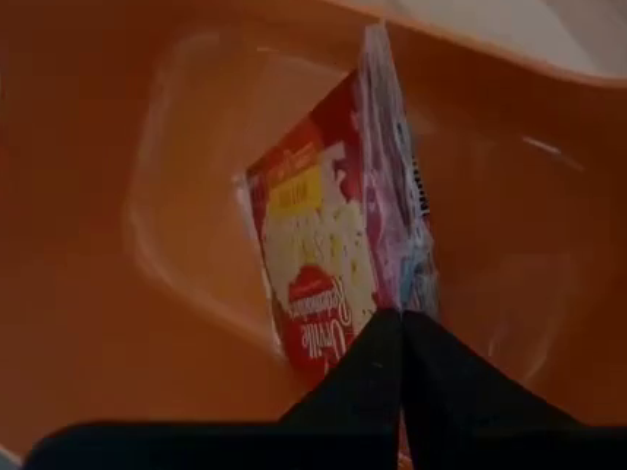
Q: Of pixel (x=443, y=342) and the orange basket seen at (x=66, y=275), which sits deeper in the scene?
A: The orange basket seen at (x=66, y=275).
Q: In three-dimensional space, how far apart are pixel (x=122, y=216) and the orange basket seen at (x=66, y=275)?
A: 4.2 cm.
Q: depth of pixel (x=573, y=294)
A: 19.2 cm.
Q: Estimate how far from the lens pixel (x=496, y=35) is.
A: 18.9 cm.
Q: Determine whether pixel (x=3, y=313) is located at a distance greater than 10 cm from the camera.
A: Yep.
